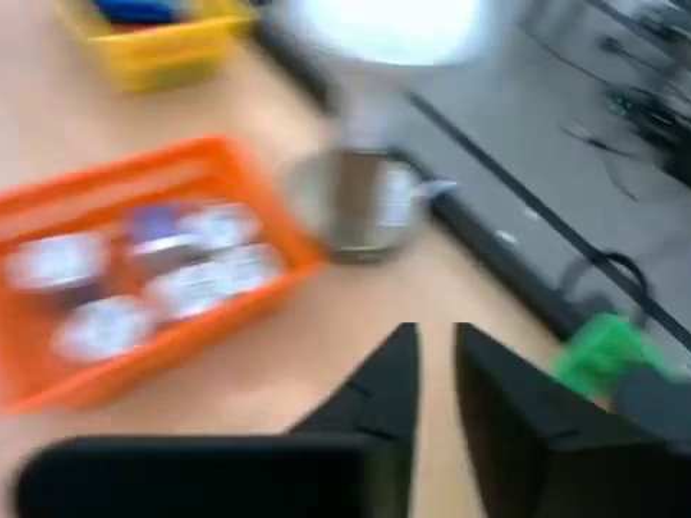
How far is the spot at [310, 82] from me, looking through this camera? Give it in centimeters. 44.5 cm.
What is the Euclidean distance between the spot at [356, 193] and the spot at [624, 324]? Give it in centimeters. 19.2 cm.
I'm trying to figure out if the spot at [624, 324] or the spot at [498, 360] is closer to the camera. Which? The spot at [498, 360].
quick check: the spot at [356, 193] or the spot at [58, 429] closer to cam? The spot at [58, 429].
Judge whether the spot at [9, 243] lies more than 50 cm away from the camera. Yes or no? No.
